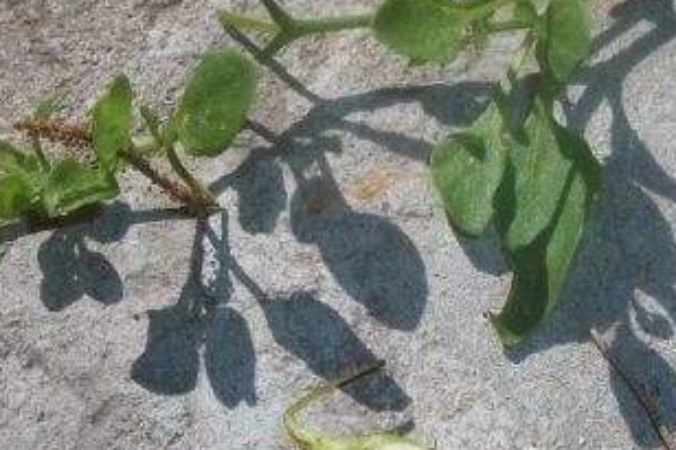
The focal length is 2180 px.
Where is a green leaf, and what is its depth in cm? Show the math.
Location: (541, 216)
Edge pixels: (521, 341), (547, 102)
Size in the image = sqrt((547 - 521)^2 + (341 - 102)^2) = 240 px
Real size ≈ 1.5 cm
Distance = focal length * real size / size in the image = 2180 * 1.5 / 240 = 13.6 cm
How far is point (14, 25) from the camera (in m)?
0.150
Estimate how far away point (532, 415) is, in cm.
13.6
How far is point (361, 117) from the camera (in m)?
0.146
